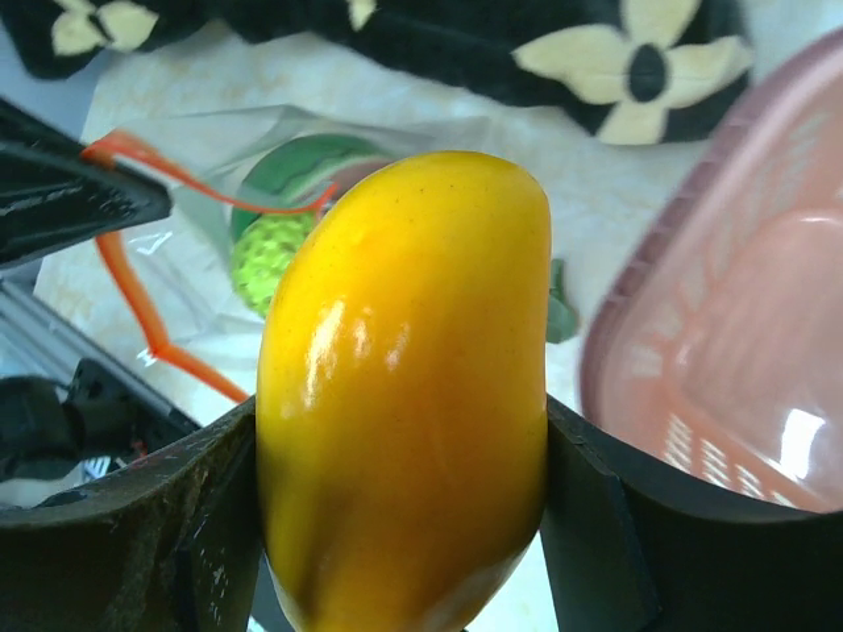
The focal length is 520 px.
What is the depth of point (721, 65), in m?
0.298
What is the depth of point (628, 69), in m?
0.290
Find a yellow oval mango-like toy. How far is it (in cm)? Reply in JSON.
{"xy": [402, 382], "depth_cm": 9.2}
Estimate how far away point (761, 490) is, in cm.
31.3
